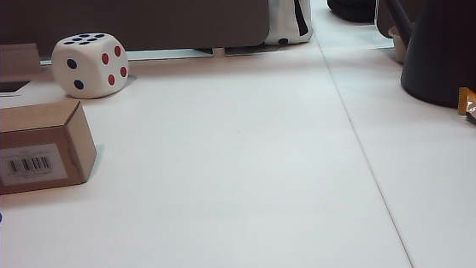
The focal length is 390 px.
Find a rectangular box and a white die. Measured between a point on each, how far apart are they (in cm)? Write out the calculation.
Rectangular box: pixel (46, 148), depth ≈ 37.5 cm
White die: pixel (90, 67), depth ≈ 56.8 cm
Difference across the image ≈ 12.5 cm
Depth difference = 56.8 − 37.5 = 19.3 cm
Total distance = √(difference across the image² + depth difference²) = √(12.5² + 19.3²) = 23.0 cm
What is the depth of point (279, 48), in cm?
79.0
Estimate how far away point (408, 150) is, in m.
0.430
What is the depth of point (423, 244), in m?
0.306
